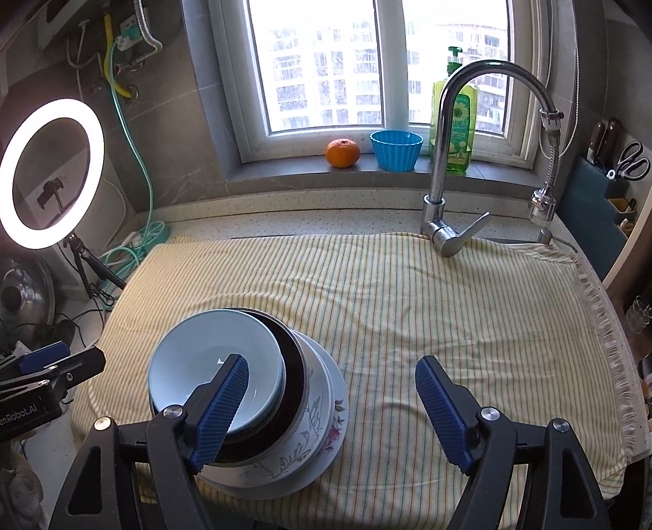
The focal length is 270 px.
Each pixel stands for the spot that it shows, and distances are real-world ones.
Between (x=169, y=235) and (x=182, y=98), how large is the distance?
0.35m

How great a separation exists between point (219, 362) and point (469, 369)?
0.891 ft

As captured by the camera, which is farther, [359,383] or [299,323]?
[299,323]

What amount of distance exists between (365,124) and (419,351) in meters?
0.55

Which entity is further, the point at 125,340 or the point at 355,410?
the point at 125,340

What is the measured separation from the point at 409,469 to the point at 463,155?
0.56m

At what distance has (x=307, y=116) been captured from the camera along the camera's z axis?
1.978 feet

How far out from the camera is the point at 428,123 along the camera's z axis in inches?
23.25

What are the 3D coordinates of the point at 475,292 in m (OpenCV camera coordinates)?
(0.216, 0.037, 0.346)

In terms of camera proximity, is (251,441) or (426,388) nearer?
(426,388)

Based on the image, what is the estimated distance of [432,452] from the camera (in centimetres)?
20.8

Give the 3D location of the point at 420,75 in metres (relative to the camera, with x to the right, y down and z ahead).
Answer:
(0.218, -0.454, 0.489)

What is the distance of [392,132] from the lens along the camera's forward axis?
547 mm

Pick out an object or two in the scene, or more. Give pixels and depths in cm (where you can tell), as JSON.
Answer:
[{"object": "dark bowl", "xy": [292, 359], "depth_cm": 20.2}, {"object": "white patterned bowl", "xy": [308, 424]}, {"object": "small blue cup", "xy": [397, 150], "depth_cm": 48.3}, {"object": "flowered plate", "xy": [336, 409], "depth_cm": 23.5}, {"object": "pale blue bowl", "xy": [212, 367]}]

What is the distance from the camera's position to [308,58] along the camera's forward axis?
1.625ft

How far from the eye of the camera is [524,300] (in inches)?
12.67

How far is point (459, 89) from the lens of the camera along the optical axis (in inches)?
10.50

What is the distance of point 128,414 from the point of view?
25.4 centimetres
